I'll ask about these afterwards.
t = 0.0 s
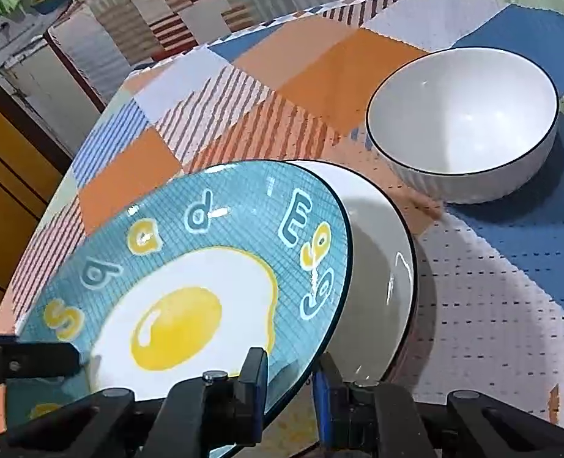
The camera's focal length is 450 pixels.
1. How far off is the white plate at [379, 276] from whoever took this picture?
8.7 in.
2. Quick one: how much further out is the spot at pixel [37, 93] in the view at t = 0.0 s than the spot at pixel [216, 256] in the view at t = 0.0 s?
58.0 in.
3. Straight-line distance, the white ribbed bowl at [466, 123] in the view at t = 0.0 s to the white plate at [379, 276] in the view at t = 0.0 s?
5.6 in.
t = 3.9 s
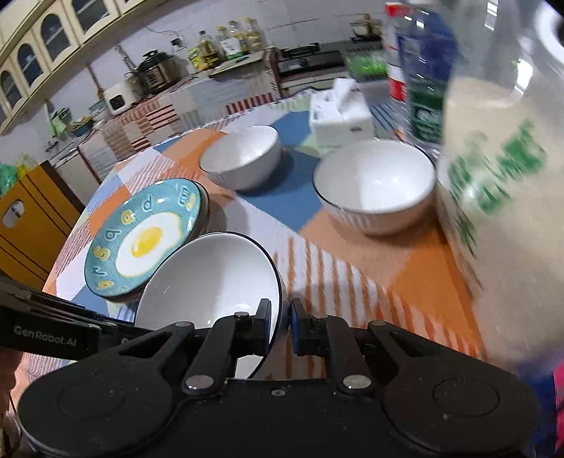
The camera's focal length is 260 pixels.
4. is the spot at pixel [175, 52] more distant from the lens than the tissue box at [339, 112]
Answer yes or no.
Yes.
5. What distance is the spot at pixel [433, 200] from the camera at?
8.7 in.
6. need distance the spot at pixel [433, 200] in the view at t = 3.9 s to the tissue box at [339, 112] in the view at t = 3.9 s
8.2 in.
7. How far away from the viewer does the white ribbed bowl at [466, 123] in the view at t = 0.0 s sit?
11.4 in.
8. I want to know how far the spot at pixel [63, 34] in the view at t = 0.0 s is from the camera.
56.5 in.
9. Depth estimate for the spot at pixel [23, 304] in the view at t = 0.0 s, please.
17.1 in.
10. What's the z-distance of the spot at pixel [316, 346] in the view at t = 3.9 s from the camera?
3.6 in.
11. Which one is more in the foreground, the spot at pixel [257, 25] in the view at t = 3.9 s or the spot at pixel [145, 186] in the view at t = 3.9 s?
The spot at pixel [145, 186] in the view at t = 3.9 s.
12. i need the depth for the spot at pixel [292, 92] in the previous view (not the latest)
17.0 in.
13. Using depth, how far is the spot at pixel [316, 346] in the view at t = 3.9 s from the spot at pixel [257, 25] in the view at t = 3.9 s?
69.5 in.
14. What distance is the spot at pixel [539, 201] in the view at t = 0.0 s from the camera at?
9.8 in.
